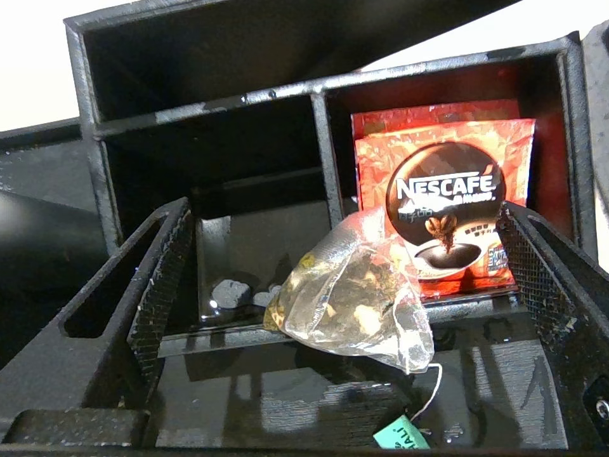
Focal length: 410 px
Could you estimate how far the point at [436, 121] is from the camera? A rough figure will do. Write numbers in words. -> fifteen centimetres
what is distance of the teal tag at [399, 434] to the camera
A rough figure will do. Write numbers in words. -> eighteen centimetres
What's the 3D distance the point at [206, 418] to the tea bag at [350, 298]? A rough figure will do. Write numbers in words. -> twelve centimetres
How far away from the viewer does the point at [206, 418] sit? A rough figure will do. Write numbers in words. -> twenty centimetres
Could you work out the distance between the teal tag at [399, 434] and the point at [137, 296]? A rough figure will do. Write numbers in words. -> fifteen centimetres
Camera-to-point at [425, 357] range? A rough figure will do. Write numbers in words. -> thirteen centimetres
Which sits closer to the camera, the black organiser box at [323, 82] or the point at [137, 296], in this frame? -> the point at [137, 296]
